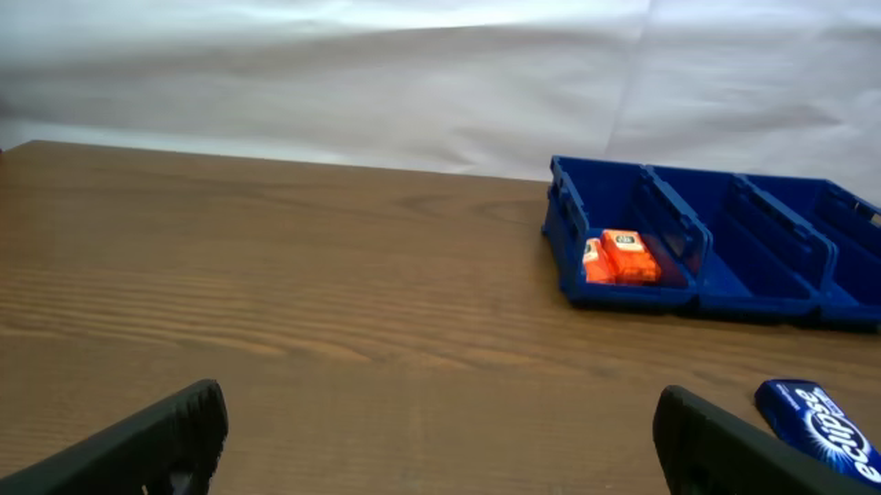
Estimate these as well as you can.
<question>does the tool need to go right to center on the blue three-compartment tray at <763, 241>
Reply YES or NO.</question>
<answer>YES.</answer>
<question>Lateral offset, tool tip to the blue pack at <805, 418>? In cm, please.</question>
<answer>Close to 22.4 centimetres right.</answer>
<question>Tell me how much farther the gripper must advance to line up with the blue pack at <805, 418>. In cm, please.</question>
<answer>About 14.3 centimetres, forward only.</answer>
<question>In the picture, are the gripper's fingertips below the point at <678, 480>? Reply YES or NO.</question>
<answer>NO.</answer>
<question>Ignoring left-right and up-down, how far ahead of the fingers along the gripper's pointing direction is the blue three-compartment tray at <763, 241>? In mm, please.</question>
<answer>Approximately 324 millimetres.</answer>
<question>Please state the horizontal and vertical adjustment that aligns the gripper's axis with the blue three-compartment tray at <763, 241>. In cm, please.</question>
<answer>Go 29.2 centimetres right and 10.6 centimetres down.</answer>
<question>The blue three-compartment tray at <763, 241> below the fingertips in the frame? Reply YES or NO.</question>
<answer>NO.</answer>
